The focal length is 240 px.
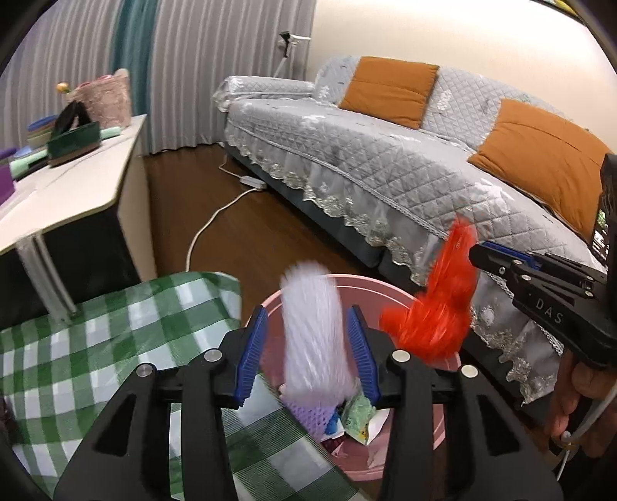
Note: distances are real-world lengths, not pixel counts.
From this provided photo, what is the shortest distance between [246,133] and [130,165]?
95.8 cm

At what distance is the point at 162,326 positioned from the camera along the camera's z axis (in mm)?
176

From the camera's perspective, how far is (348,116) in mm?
821

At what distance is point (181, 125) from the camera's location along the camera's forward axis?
61.31 inches

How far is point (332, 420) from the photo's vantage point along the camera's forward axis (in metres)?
0.324

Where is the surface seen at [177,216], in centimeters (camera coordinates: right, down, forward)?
(-54.4, -14.6, 87.6)

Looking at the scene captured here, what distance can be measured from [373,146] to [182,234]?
0.697 metres

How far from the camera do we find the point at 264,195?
108.6 centimetres

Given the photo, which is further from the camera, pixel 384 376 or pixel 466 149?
pixel 466 149

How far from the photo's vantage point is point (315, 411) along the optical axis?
0.314 m

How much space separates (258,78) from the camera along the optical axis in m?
1.256

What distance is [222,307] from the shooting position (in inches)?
8.19

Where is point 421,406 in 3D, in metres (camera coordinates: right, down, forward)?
(0.032, 0.044, 0.051)

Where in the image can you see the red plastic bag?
(435, 312)

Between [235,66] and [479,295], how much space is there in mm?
2199

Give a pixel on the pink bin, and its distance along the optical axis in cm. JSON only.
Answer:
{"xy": [389, 291], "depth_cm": 30.6}

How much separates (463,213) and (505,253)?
31.4 cm

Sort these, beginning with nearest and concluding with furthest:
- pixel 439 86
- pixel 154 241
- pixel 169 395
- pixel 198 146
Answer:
pixel 169 395 < pixel 154 241 < pixel 439 86 < pixel 198 146

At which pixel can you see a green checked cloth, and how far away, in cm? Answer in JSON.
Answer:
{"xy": [115, 328], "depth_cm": 16.1}

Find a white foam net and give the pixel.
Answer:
[312, 338]

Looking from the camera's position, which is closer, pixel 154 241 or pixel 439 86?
pixel 154 241
